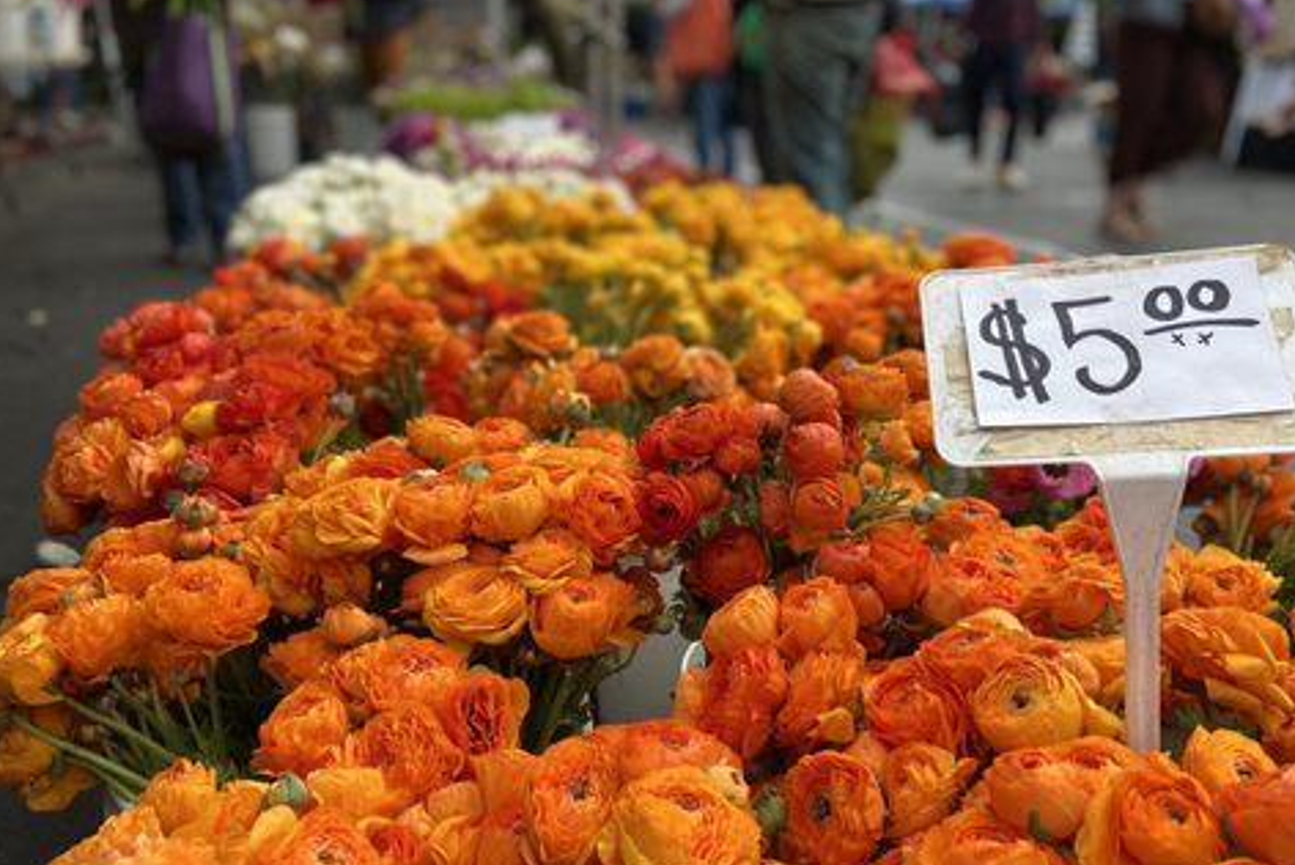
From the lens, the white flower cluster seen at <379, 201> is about 11.9 ft away.
